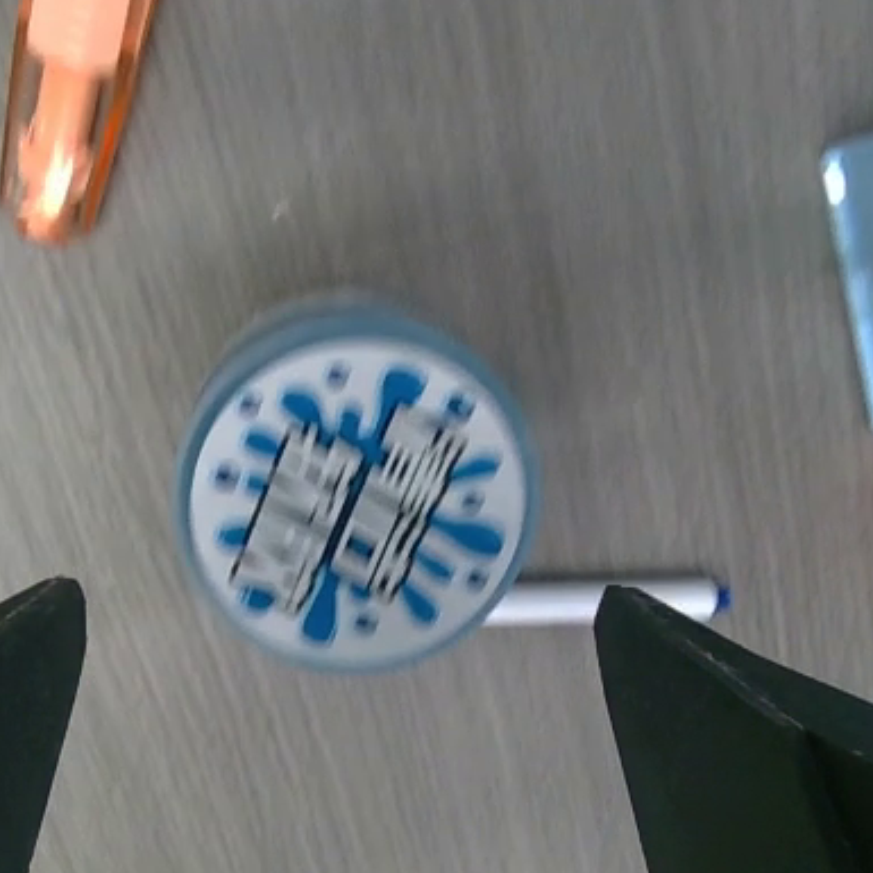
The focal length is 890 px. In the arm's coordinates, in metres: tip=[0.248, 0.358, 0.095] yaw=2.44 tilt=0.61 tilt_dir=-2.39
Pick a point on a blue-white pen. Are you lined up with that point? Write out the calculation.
Blue-white pen: at (549, 604)
Going straight down, the gripper lands at: (332, 581)
Offset right in the image ≈ 0.061 m
Offset up in the image ≈ -0.032 m
Image right, in the arm's axes = (cos(yaw), sin(yaw)) = (cos(2.44), sin(2.44)) = (-0.764, 0.645)
Image up, in the arm's axes = (-sin(yaw), cos(yaw)) = (-0.645, -0.764)
Move = offset right × image right + offset up × image up = 0.061 × (-0.764, 0.645) + (-0.032) × (-0.645, -0.764) = (-0.026, 0.064) m
Target = tip + move = (0.248, 0.358) + (-0.026, 0.064) = (0.222, 0.422) m
Length of the move = √((-0.026)² + 0.064²) = 0.069 m
Lined up (within 0.02 m)? 0.069 ≥ 0.02, so no
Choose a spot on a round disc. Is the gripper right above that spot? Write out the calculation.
Round disc: at (357, 477)
Going straight down, the gripper lands at: (332, 581)
Offset right in the image ≈ 0.004 m
Offset up in the image ≈ 0.019 m
Image right, in the arm's axes = (cos(yaw), sin(yaw)) = (cos(2.44), sin(2.44)) = (-0.764, 0.645)
Image up, in the arm's axes = (-sin(yaw), cos(yaw)) = (-0.645, -0.764)
Move = offset right × image right + offset up × image up = 0.004 × (-0.764, 0.645) + 0.019 × (-0.645, -0.764) = (-0.015, -0.012) m
Target = tip + move = (0.248, 0.358) + (-0.015, -0.012) = (0.233, 0.346) m
Length of the move = √((-0.015)² + (-0.012)²) = 0.019 m
Lined up (within 0.02 m)? 0.019 < 0.02, so yes
